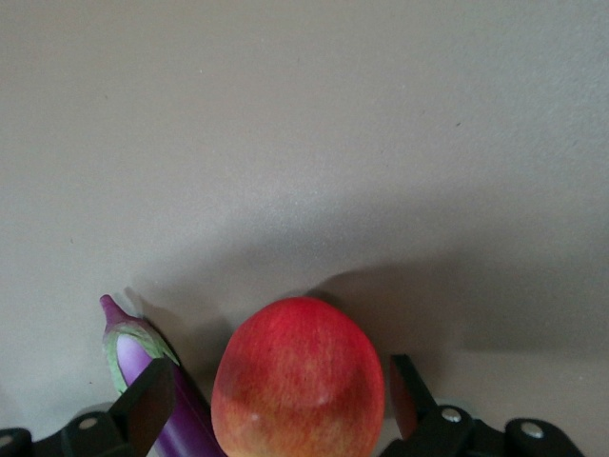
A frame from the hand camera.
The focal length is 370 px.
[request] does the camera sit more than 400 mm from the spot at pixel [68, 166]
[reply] Nope
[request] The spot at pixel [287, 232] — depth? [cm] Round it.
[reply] Maybe 20 cm.
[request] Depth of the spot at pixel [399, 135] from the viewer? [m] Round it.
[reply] The camera is 0.17 m from the spot at pixel [399, 135].
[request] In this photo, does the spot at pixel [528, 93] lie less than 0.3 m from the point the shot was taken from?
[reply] Yep
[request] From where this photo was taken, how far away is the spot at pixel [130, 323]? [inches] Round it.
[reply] Somewhere near 10 in.
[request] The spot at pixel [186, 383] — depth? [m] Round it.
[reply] I'd estimate 0.25 m.
